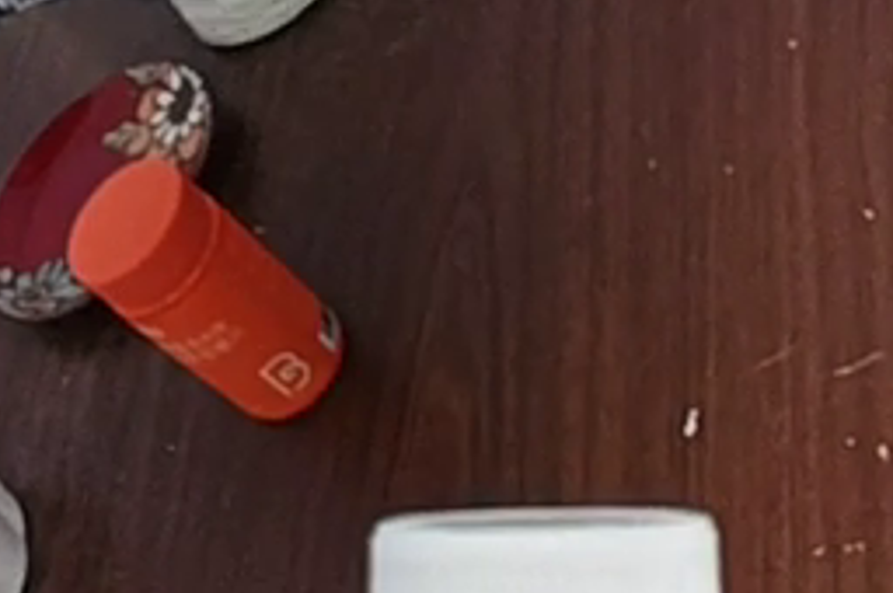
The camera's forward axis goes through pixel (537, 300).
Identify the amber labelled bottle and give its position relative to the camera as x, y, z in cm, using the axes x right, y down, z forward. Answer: (-12.6, -1.7, 36.9)
